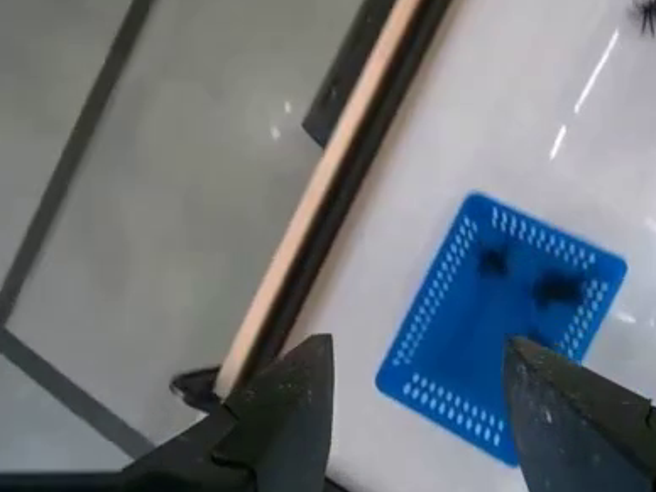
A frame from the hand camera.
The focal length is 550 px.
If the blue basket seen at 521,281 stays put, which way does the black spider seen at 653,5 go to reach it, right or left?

Left

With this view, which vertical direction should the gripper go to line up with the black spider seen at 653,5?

Up

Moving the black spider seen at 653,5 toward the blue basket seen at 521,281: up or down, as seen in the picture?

Down

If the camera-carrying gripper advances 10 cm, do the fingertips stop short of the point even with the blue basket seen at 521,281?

Yes

